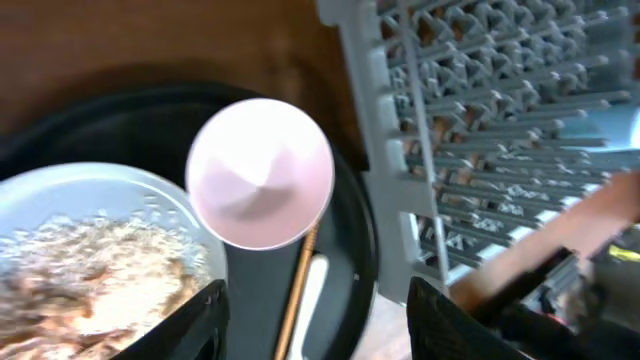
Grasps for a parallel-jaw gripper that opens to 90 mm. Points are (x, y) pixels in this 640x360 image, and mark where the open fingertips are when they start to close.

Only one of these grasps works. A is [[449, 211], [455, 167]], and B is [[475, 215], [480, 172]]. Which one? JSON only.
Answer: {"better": "B", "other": "slips"}

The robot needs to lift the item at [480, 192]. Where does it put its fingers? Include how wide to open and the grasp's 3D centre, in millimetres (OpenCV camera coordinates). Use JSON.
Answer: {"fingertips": [[469, 207], [473, 178]], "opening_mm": 37, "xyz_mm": [193, 15, 414]}

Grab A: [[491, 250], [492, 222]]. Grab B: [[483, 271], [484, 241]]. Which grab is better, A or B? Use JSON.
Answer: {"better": "A", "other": "finger_hits_object"}

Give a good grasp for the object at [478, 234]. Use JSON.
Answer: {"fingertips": [[489, 256], [491, 216]]}

